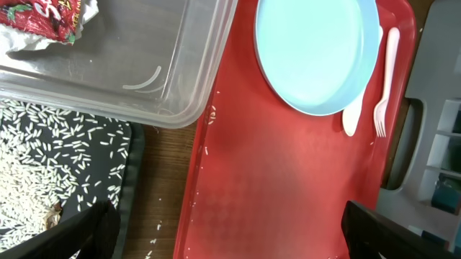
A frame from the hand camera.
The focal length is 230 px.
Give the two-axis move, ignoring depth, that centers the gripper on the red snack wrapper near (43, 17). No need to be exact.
Roughly 13 cm left and 7 cm up.
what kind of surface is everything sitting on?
a dark brown wooden surface
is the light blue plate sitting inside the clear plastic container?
no, it's on the red tray
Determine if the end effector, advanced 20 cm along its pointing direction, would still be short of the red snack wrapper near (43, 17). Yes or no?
No
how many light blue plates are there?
just one
